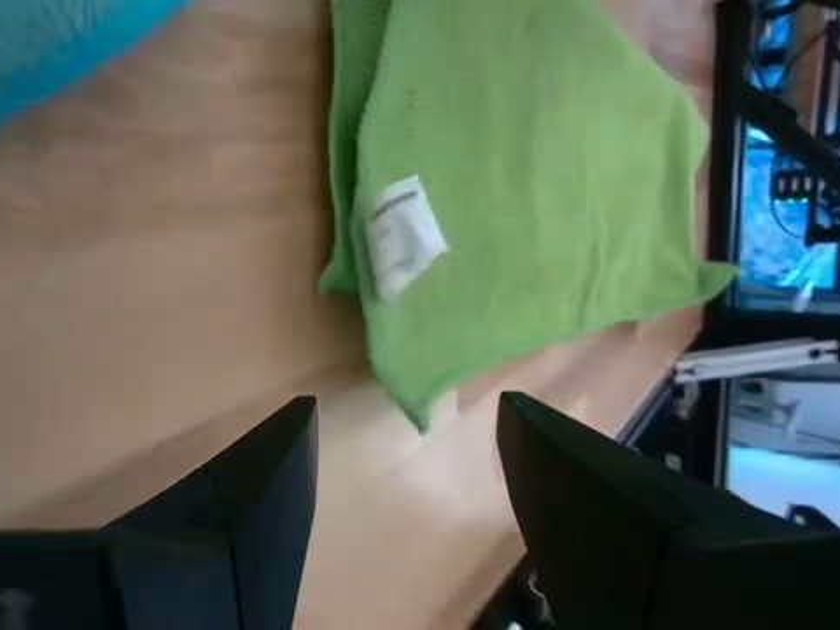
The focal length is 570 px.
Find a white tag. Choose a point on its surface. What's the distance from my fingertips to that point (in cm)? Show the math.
Where the fingertips would meet: at (406, 420), depth ~ 11.0 cm
White tag: at (405, 233), depth ~ 15.5 cm
Forward = object depth - fingertip depth = 15.5 - 11.0 = 4.5 cm
Right of the fingertips ~ 0.4 cm
Down from the fingertips ~ -4.3 cm
Straight-line distance = sqrt(forward**2 + right**2 + down**2) = sqrt(4.5**2 + 0.4**2 + (-4.3)**2) = 6.2 cm
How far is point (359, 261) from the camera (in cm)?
15.7
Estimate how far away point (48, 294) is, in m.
0.103
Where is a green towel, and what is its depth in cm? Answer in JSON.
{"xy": [520, 111], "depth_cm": 22.9}
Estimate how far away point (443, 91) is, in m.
0.187
